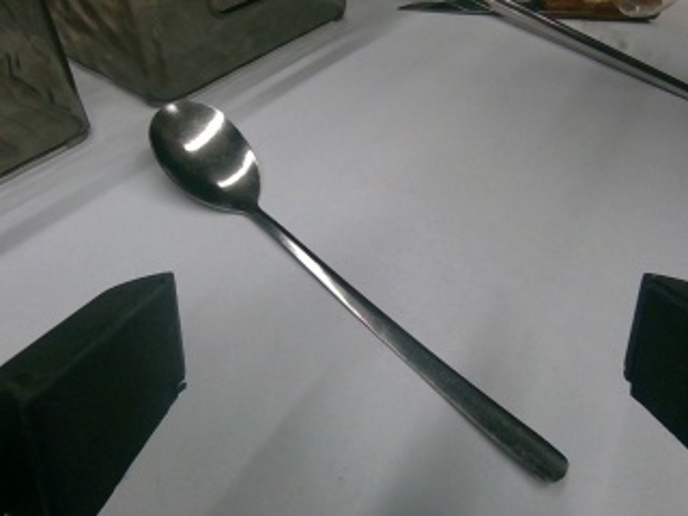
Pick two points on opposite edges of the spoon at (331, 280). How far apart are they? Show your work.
Physical size ≈ 17.5 cm
Edge pixels: (161, 110), (515, 464)
Size in the image = √((515 - 161)² + (464 - 110)²) = 501 px
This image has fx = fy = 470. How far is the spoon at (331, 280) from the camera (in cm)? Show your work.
Depth = focal length · physical size / size in the image = 470 · 17.5 / 501 = 16.4 cm
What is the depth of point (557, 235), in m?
0.194
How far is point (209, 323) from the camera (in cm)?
14.8
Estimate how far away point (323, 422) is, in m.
0.133
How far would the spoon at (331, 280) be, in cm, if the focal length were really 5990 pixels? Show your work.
Depth = focal length · physical size / size in the image = 5990 · 17.5 / 501 = 209.2 cm
